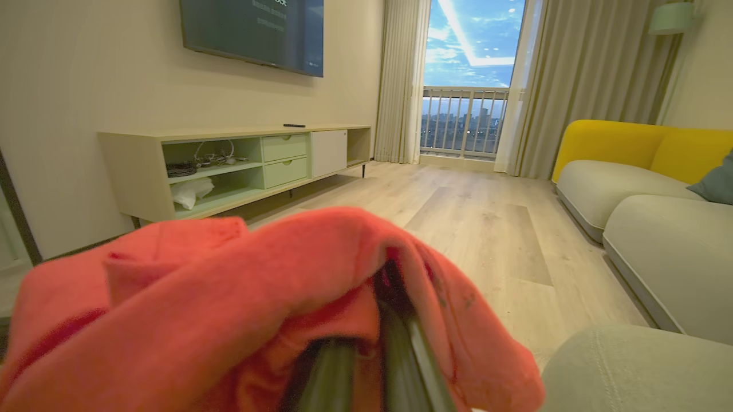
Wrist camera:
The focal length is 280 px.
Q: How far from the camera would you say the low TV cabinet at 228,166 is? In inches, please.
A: I'd say 55.0 inches.
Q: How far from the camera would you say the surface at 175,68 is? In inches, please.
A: I'd say 54.2 inches.
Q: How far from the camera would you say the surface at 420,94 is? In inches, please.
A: I'd say 140.3 inches.
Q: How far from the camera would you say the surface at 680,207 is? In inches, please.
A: I'd say 41.7 inches.
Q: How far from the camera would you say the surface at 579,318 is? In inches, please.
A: I'd say 37.6 inches.
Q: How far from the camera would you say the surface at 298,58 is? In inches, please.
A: I'd say 81.5 inches.
